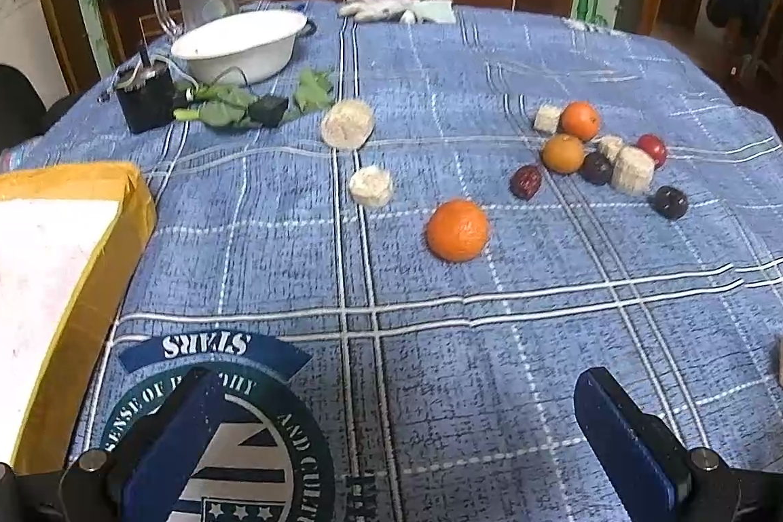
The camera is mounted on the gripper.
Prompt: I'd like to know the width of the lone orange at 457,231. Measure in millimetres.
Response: Somewhere near 35 mm.

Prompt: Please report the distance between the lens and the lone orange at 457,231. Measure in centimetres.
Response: I'd say 22.5 cm.

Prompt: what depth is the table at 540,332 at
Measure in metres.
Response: The depth is 0.207 m.

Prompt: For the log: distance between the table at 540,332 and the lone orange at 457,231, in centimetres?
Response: Best guess: 7.0 cm.

